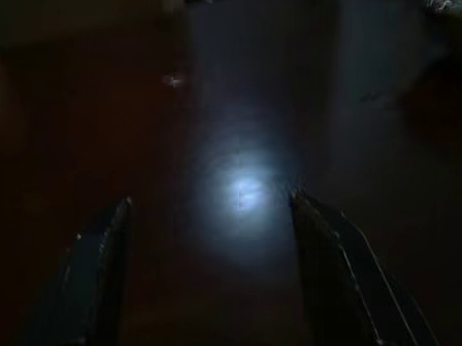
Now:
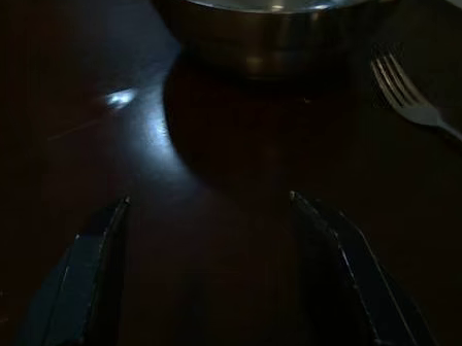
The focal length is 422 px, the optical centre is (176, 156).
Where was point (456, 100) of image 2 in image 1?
out of view
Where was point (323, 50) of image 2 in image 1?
out of view
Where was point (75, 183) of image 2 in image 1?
[446, 154]
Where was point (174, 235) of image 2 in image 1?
out of view
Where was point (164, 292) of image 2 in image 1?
out of view
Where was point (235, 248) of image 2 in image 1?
out of view
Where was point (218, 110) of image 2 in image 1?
out of view
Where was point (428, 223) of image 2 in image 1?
out of view
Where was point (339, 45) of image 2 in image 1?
out of view
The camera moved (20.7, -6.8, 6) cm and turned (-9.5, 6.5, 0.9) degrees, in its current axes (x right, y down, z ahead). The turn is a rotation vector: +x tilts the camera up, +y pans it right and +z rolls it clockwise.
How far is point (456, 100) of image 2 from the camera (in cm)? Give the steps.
In image 1: out of view, so can't triangulate
Depth ≈ 26.3 cm
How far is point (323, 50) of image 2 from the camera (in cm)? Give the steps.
In image 1: out of view, so can't triangulate
Depth ≈ 24.2 cm
